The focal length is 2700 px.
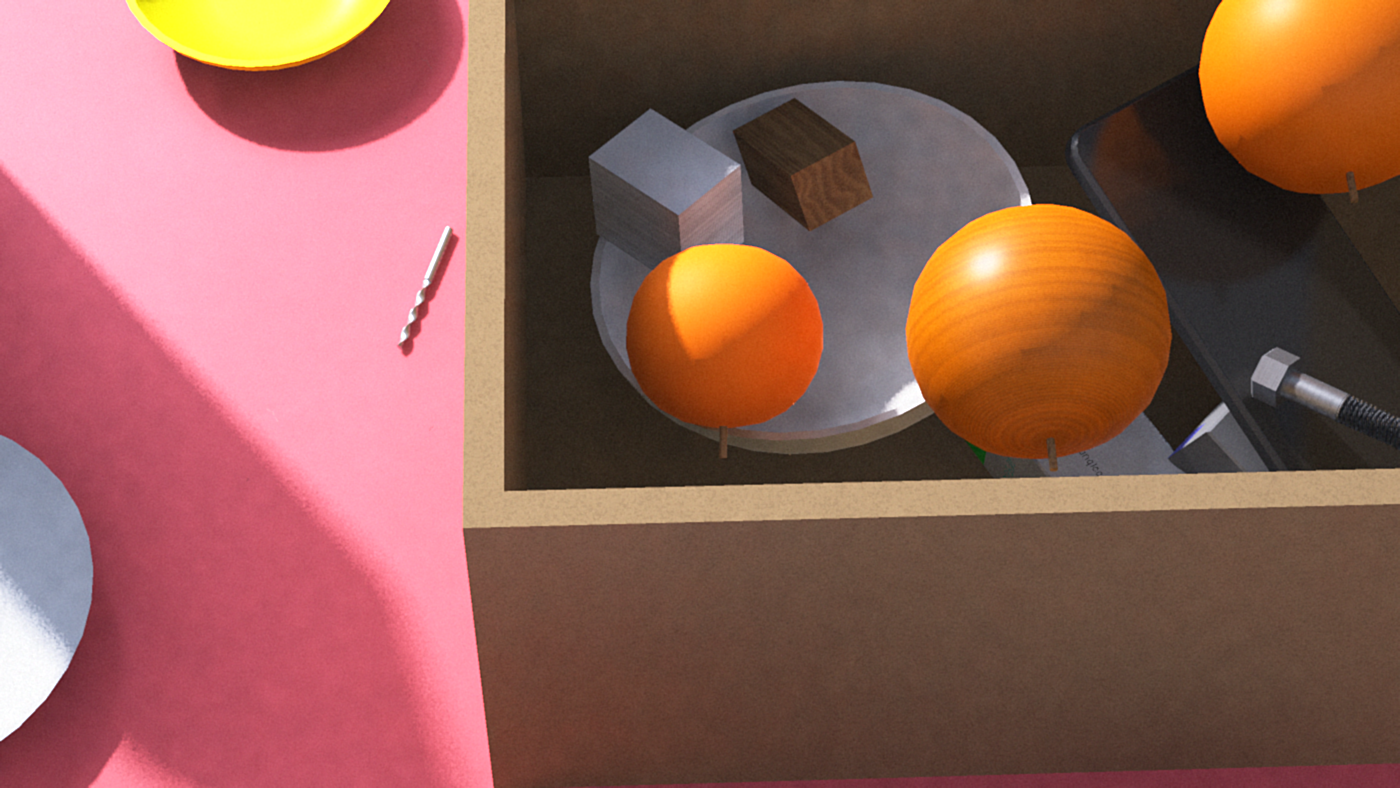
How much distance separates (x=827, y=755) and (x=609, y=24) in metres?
0.266

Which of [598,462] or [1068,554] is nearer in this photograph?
[1068,554]

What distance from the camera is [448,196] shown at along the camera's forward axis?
1012 mm

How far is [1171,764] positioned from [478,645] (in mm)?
242

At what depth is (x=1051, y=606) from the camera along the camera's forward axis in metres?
0.789

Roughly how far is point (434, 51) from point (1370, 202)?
362mm

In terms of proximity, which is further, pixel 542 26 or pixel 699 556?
pixel 542 26

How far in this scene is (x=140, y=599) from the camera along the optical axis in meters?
0.917

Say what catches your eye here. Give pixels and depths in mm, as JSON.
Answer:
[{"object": "block", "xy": [664, 191], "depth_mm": 888}, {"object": "phone", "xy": [1246, 273], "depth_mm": 898}]

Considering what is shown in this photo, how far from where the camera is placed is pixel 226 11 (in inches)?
41.50

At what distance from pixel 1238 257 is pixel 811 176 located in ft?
0.476

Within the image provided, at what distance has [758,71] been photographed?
3.170 feet

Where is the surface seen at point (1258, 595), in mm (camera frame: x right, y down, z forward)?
(163, 59, 788)

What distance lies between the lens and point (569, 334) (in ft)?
3.198

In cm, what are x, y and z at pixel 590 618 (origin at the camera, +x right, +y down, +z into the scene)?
(-3.2, 6.5, 78.4)

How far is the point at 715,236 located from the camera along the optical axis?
35.67 inches

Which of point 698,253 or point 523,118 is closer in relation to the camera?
point 698,253

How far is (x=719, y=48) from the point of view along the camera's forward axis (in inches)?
37.59
